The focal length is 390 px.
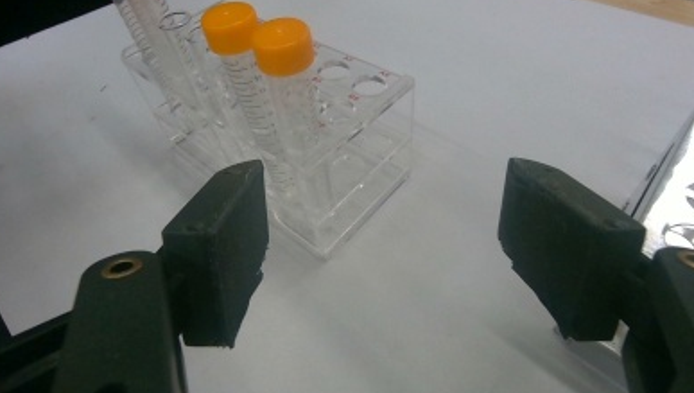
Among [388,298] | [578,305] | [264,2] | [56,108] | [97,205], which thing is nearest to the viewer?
[578,305]

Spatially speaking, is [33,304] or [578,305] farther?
[33,304]

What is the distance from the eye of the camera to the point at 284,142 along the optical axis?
169 millimetres

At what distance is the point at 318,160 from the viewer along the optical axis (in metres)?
0.16

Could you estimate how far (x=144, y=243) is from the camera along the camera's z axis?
23.4 cm

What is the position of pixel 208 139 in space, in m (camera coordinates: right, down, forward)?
(-0.087, -0.036, 0.247)

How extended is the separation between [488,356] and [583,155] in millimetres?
149

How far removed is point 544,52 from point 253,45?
27.8 centimetres

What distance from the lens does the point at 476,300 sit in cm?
19.3

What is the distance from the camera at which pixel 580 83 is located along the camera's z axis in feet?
0.95

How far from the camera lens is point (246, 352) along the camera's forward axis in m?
0.19

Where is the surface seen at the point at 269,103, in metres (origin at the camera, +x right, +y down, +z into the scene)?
(-0.033, -0.041, 0.169)

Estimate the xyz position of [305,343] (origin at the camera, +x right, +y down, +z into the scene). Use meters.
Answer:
(-0.020, 0.070, 0.188)

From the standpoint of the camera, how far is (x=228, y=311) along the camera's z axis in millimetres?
77

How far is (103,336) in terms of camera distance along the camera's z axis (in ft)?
0.18

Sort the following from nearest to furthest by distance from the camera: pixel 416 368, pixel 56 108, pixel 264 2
pixel 416 368 → pixel 56 108 → pixel 264 2

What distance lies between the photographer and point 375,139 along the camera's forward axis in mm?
226

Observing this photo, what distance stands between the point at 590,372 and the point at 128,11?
10.68 inches

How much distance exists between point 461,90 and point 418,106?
38 millimetres

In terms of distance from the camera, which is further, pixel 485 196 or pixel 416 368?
pixel 485 196

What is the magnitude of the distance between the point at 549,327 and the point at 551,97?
6.96 inches

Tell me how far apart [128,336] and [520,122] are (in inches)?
10.73

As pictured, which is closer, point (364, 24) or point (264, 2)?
point (364, 24)
